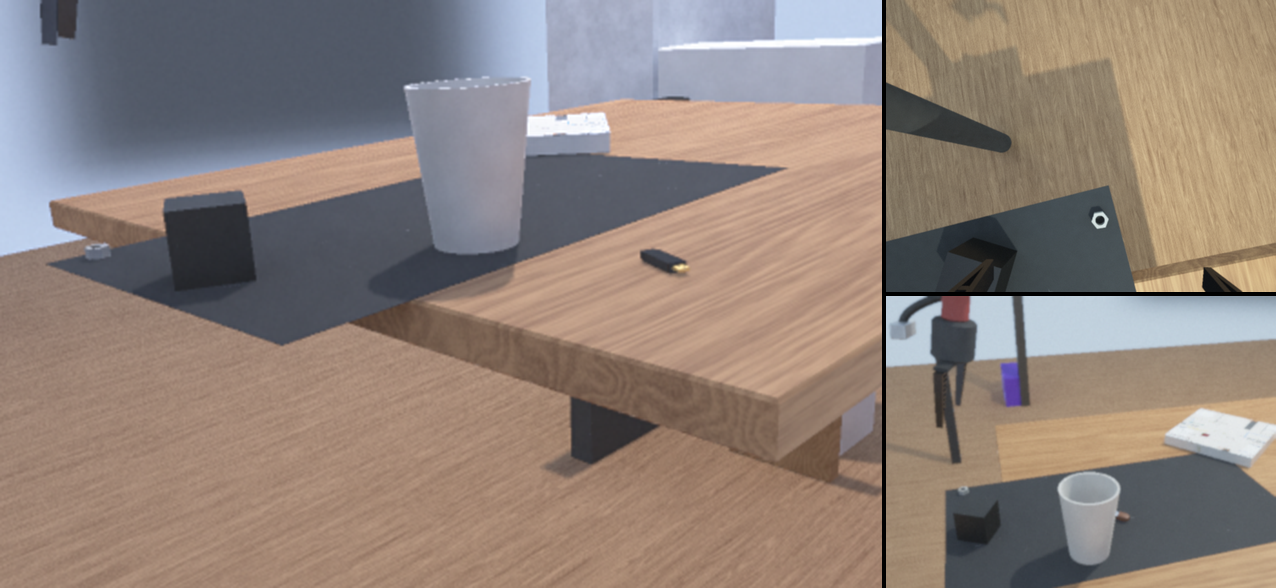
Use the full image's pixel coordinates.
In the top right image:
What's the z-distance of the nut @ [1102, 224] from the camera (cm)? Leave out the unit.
27.9
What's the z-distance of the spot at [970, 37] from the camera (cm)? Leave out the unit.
125.6
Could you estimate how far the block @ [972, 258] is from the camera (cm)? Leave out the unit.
23.7
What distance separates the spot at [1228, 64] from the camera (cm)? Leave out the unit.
119.8
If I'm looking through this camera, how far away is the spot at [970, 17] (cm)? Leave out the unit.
126.6
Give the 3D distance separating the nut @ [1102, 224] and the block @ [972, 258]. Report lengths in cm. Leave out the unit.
13.1
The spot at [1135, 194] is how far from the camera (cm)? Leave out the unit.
115.6
